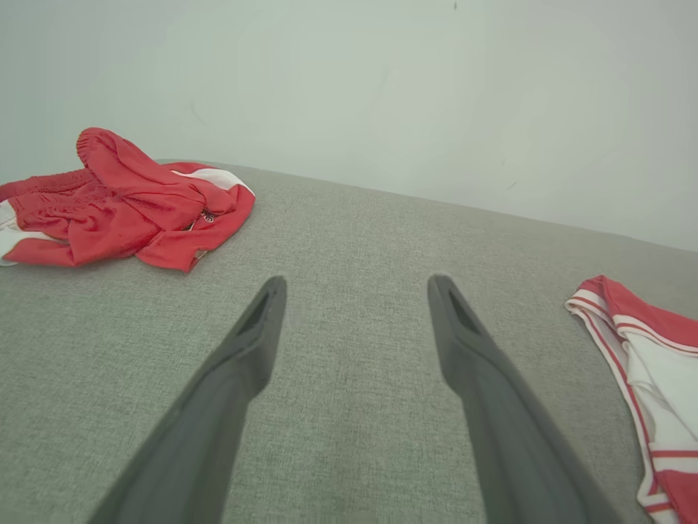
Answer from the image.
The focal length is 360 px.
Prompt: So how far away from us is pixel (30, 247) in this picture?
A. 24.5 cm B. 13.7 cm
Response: A.

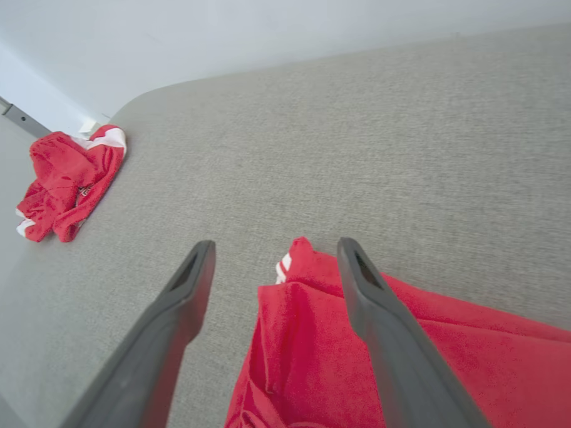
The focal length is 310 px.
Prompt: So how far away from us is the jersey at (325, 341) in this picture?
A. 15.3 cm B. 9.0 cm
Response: A.

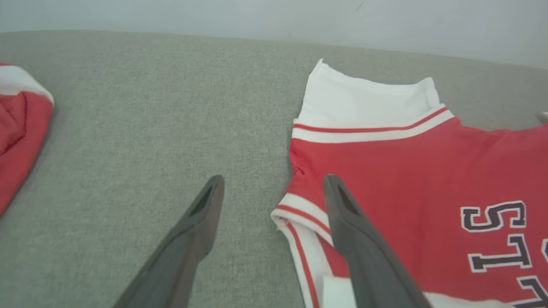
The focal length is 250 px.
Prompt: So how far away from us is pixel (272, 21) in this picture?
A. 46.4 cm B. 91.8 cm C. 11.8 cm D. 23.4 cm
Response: A.

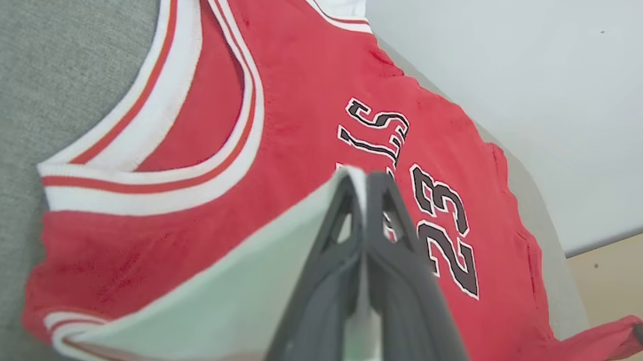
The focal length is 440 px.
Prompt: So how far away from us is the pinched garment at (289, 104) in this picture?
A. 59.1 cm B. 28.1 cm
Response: B.

